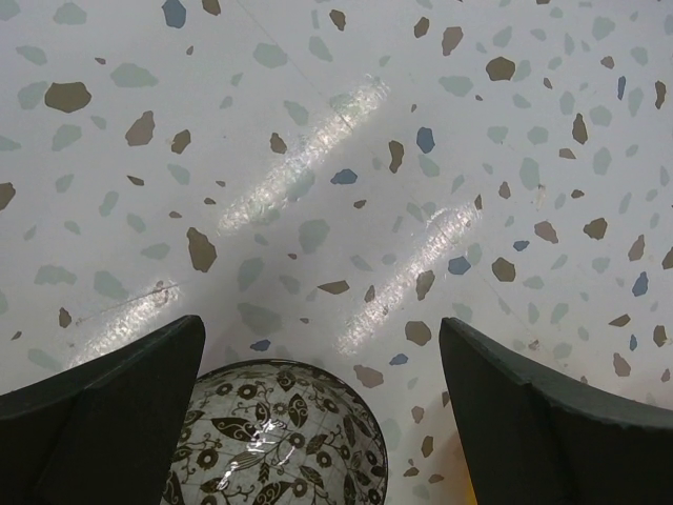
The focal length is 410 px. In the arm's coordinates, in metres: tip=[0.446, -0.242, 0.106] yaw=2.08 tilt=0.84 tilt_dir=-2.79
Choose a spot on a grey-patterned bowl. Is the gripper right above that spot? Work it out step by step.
Grey-patterned bowl: pixel (279, 436)
Where the gripper would land: (298, 295)
Error right in the image ≈ -0.011 m
Error up in the image ≈ -0.079 m
Image right, in the arm's axes = (cos(yaw), sin(yaw)) = (cos(2.08), sin(2.08)) = (-0.487, 0.873)
Image up, in the arm's axes = (-sin(yaw), cos(yaw)) = (-0.873, -0.487)
Move = error right × image right + error up × image up = -0.011 × (-0.487, 0.873) + (-0.079) × (-0.873, -0.487) = (0.074, 0.029) m
Goal = tip + move = (0.446, -0.242) + (0.074, 0.029) = (0.520, -0.213) m
Length of the move = √(0.074² + 0.029²) = 0.079 m
Lined up (within 0.02 m)? 0.079 ≥ 0.02, so no
